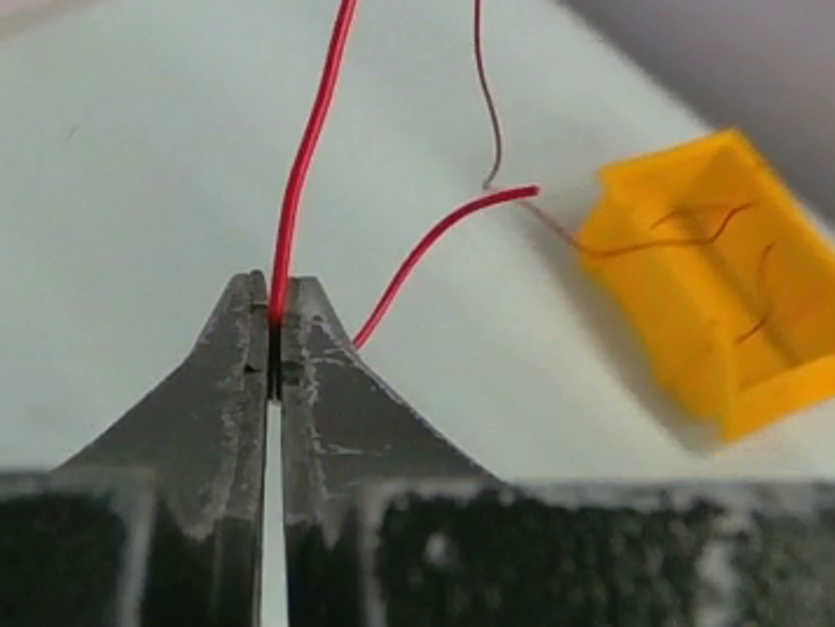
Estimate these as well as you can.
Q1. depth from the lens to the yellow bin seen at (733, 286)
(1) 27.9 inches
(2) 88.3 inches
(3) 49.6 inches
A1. 1

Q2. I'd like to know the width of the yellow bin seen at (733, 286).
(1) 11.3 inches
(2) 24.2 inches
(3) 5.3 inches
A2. 3

